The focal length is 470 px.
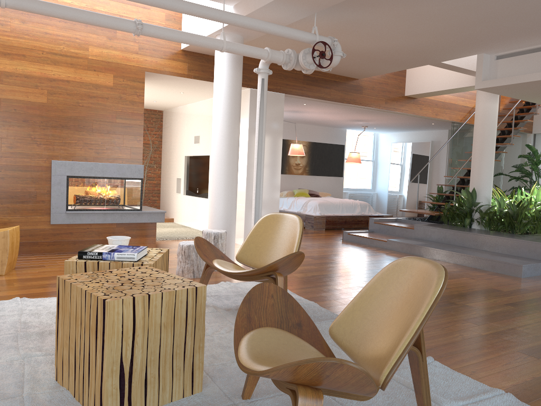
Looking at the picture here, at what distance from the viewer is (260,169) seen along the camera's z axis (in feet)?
16.6

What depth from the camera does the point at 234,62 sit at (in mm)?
5343

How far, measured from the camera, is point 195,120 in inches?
329

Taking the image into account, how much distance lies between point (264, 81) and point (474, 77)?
4038 mm

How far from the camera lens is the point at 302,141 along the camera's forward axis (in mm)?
11693

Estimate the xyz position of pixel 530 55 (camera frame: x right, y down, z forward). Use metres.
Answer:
(3.08, -1.74, 5.55)

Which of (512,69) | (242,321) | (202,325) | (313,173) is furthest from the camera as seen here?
(313,173)

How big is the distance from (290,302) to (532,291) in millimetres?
3636

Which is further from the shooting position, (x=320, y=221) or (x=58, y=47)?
(x=320, y=221)

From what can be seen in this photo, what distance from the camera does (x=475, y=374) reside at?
2601mm

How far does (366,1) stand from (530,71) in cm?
249

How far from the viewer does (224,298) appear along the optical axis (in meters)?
3.89

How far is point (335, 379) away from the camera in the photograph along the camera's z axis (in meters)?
1.45

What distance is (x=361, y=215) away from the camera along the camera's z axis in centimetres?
984

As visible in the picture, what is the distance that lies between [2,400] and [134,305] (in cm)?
75

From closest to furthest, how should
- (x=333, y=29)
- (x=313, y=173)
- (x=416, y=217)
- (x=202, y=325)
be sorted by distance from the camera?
(x=202, y=325)
(x=333, y=29)
(x=416, y=217)
(x=313, y=173)

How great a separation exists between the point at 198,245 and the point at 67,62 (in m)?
3.18

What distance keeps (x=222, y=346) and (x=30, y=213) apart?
3.55 m

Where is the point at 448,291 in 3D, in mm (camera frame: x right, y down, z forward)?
(1744, 860, 4582)

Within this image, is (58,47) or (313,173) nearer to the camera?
(58,47)

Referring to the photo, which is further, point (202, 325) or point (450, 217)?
point (450, 217)

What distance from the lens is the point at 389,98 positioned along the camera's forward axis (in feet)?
26.9

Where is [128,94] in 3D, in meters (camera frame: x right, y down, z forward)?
(-1.76, -1.34, 5.79)
